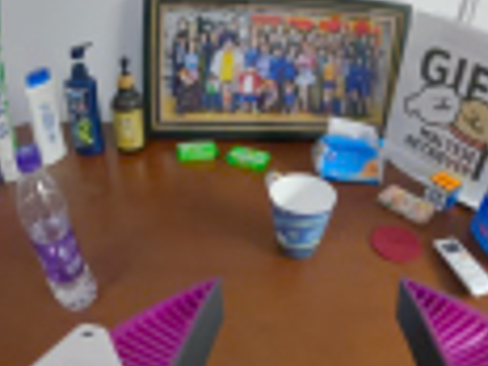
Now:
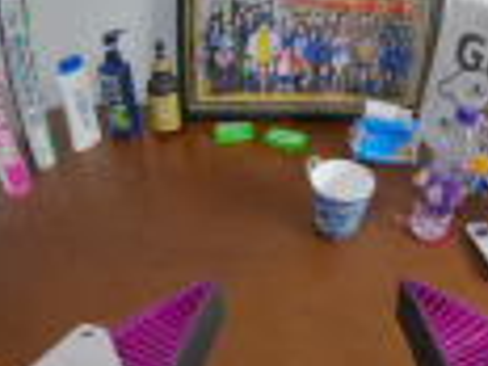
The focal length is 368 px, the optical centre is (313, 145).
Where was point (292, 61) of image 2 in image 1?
[256, 79]
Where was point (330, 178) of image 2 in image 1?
[291, 193]
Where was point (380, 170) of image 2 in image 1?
[344, 187]
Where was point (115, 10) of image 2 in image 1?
[82, 26]
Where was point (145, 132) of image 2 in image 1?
[109, 149]
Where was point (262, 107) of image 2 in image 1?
[226, 126]
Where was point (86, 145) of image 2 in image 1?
[51, 160]
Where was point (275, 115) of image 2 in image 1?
[238, 135]
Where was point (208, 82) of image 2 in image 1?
[172, 99]
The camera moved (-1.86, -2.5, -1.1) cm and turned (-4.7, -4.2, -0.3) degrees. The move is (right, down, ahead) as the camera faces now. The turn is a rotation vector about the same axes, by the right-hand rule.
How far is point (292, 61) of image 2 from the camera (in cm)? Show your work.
Same point in image 1: (256, 79)
Lens distortion: small
Corrected for the turn = (256, 79) rotated by (4.7, 4.2, 0.3) degrees = (283, 48)
Parallax in y = 48 − 61 = -13 px
Pixels from centre = 48 − 145 = -97 px
Depth = (focal length × move down − pixels from centre × move ahead) / parallax = (368 × (-2.5) − (-97) × (-1.1)) / (-13) = (-920 − 106.7) / (-13) = -1026.7 / (-13) = 79.0 cm
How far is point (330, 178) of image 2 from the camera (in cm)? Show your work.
Same point in image 1: (291, 193)
Lens distortion: small
Corrected for the turn = (291, 193) rotated by (4.7, 4.2, 0.3) degrees = (318, 162)
Parallax in y = 162 − 178 = -16 px
Pixels from centre = 162 − 145 = 17 px
Depth = (focal length × move down − pixels from centre × move ahead) / parallax = (368 × (-2.5) − 17 × (-1.1)) / (-16) = (-920 − (-18.7)) / (-16) = -901.3 / (-16) = 56.3 cm
